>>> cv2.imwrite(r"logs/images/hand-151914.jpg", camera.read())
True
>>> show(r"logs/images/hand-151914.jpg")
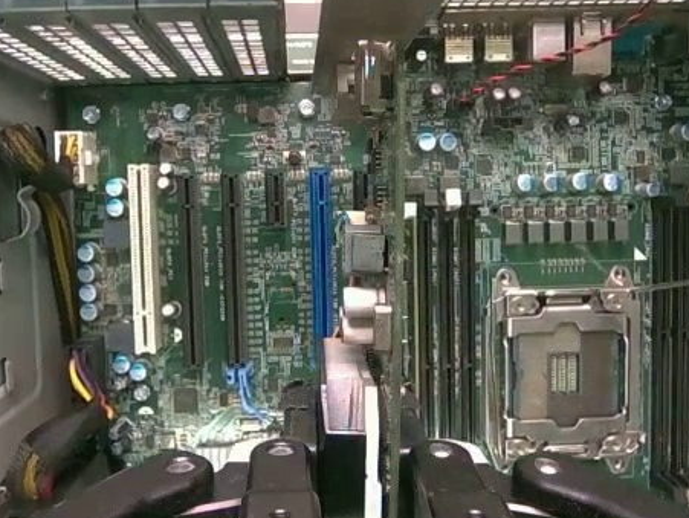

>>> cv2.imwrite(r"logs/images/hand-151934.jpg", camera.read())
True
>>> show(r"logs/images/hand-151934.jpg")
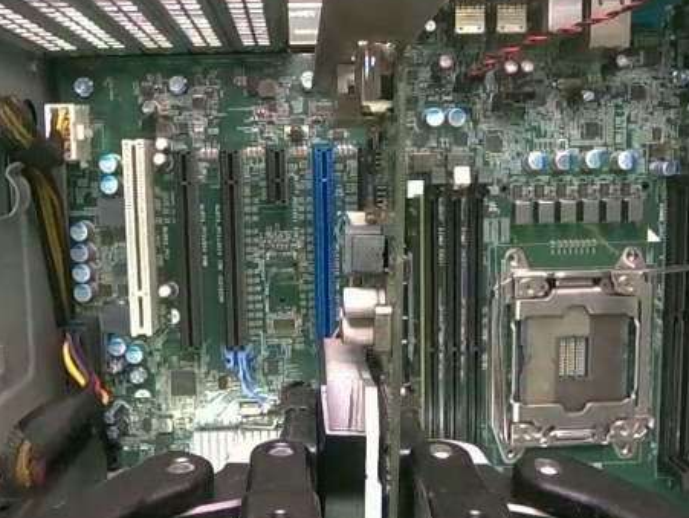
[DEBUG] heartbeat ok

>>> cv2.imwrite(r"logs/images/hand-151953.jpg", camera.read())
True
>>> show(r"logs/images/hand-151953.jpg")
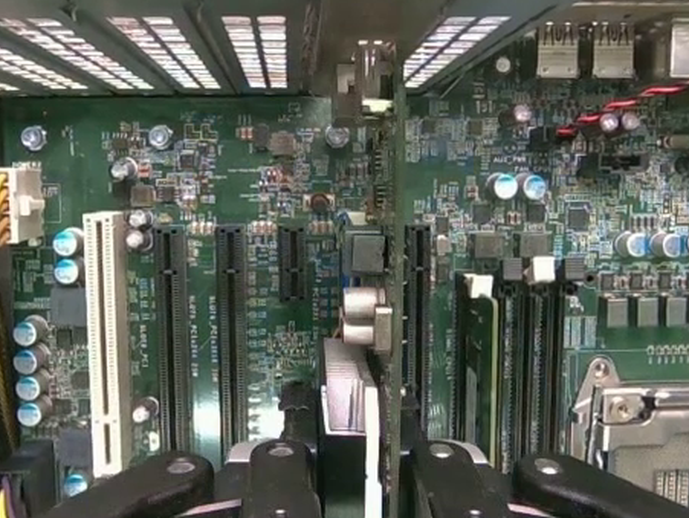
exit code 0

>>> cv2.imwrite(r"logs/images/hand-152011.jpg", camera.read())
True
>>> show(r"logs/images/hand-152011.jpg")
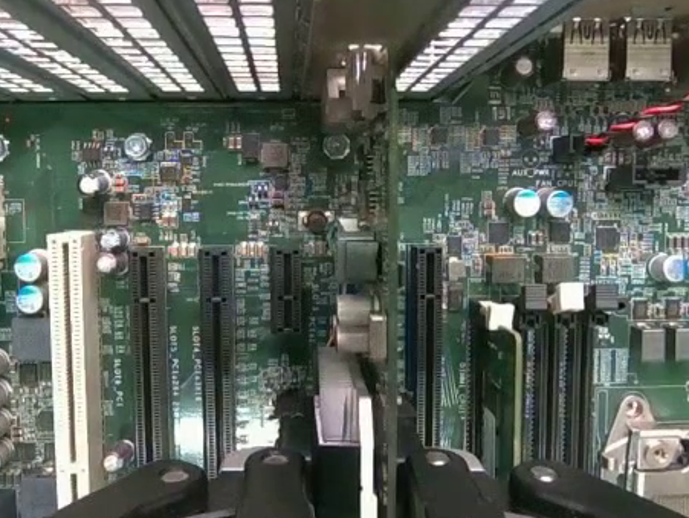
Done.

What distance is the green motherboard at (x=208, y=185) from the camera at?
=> around 176 millimeters
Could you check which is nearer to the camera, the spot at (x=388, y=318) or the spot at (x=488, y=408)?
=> the spot at (x=388, y=318)
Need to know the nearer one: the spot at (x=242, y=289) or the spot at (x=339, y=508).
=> the spot at (x=339, y=508)
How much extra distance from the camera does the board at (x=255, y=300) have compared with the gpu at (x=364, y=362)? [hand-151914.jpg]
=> around 140 millimeters
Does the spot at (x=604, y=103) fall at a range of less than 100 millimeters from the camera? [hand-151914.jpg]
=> no
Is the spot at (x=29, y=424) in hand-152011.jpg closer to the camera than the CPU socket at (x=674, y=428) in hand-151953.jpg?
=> yes
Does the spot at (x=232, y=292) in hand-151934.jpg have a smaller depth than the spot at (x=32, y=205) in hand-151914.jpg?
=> no
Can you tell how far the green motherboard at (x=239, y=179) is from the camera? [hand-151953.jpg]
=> around 199 millimeters
